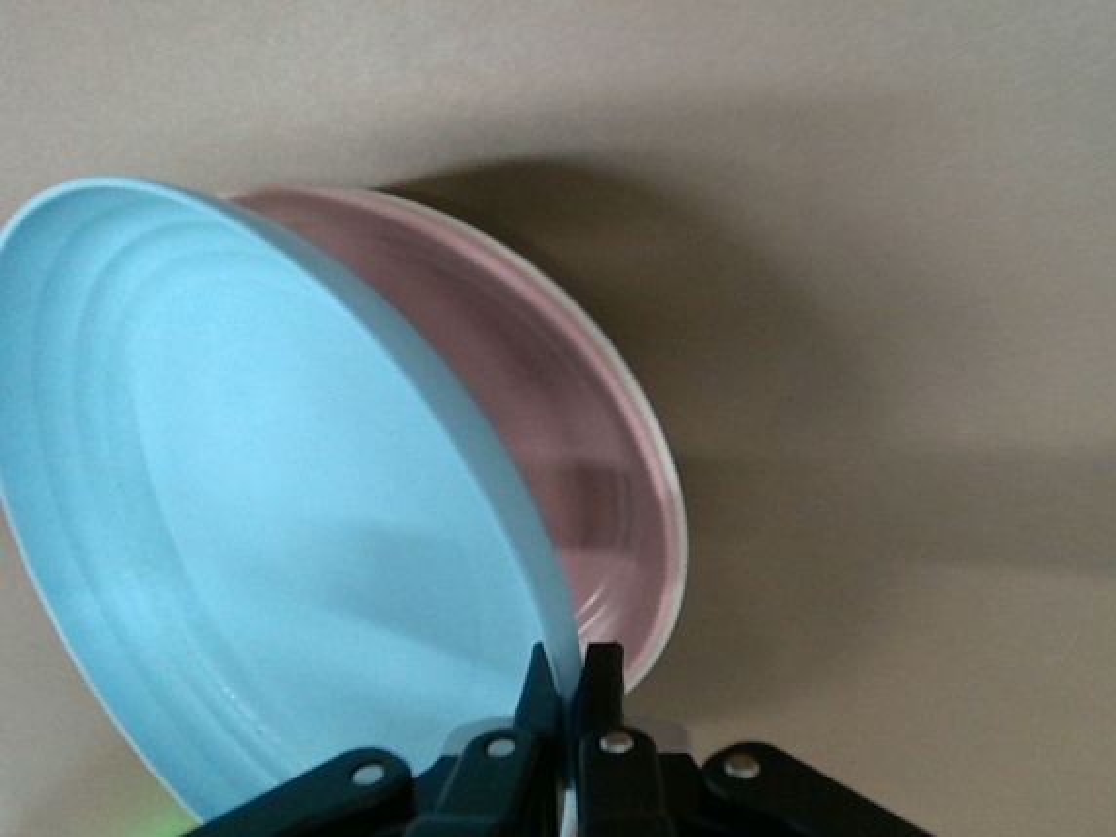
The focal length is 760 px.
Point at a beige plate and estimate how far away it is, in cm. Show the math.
Pixel: (674, 500)
Edges: (358, 192), (679, 602)
Span in the image = sqrt((679 - 358)^2 + (602 - 192)^2) = 521 px
True span: about 13.9 cm
Depth = focal length * true span / span in the image = 760 * 13.9 / 521 = 20.3 cm
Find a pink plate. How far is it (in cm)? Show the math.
Pixel: (566, 461)
Edges: (360, 192), (680, 603)
Span in the image = sqrt((680 - 360)^2 + (603 - 192)^2) = 521 px
True span: about 13.9 cm
Depth = focal length * true span / span in the image = 760 * 13.9 / 521 = 20.3 cm
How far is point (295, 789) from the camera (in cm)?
10.5
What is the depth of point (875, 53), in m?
0.171
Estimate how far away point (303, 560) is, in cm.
19.6
